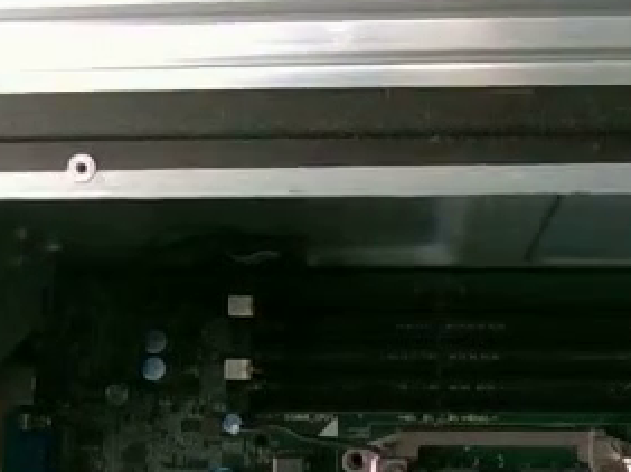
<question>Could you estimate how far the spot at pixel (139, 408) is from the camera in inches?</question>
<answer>11.9 in</answer>
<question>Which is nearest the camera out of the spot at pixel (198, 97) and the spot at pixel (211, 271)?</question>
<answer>The spot at pixel (198, 97)</answer>
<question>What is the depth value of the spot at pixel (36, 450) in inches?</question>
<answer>11.8 in</answer>
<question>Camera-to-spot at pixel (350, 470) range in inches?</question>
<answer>11.3 in</answer>
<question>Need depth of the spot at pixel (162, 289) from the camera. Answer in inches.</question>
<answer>12.2 in</answer>
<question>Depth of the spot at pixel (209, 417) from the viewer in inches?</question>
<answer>11.8 in</answer>
